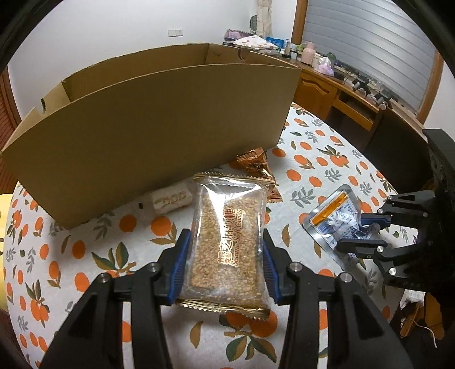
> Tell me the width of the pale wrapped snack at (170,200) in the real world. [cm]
2.4 cm
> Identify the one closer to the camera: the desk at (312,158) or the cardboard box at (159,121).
the cardboard box
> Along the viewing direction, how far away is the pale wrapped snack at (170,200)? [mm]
158 mm
